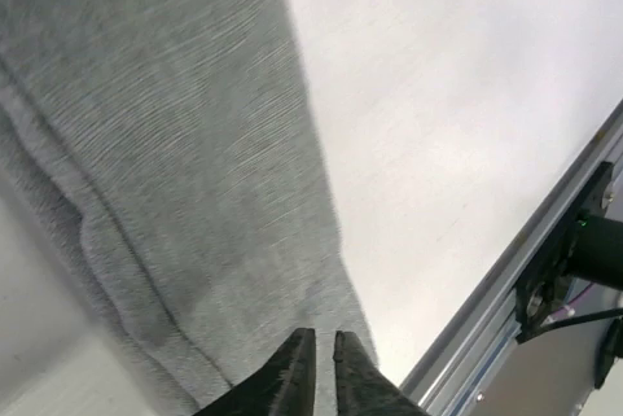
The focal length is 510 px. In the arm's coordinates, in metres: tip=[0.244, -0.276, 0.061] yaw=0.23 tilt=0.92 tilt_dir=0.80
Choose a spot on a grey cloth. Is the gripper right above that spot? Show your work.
Grey cloth: pixel (135, 92)
Where the gripper would land: (237, 294)
Offset right in the image ≈ -0.029 m
Offset up in the image ≈ 0.067 m
Image right, in the arm's axes = (cos(yaw), sin(yaw)) = (cos(0.23), sin(0.23)) = (0.974, 0.228)
Image up, in the arm's axes = (-sin(yaw), cos(yaw)) = (-0.228, 0.974)
Move = offset right × image right + offset up × image up = -0.029 × (0.974, 0.228) + 0.067 × (-0.228, 0.974) = (-0.044, 0.059) m
Target = tip + move = (0.244, -0.276) + (-0.044, 0.059) = (0.200, -0.217) m
Distance to move = √((-0.044)² + 0.059²) = 0.074 m
Lined up (within 0.02 m)? 0.074 ≥ 0.02, so no
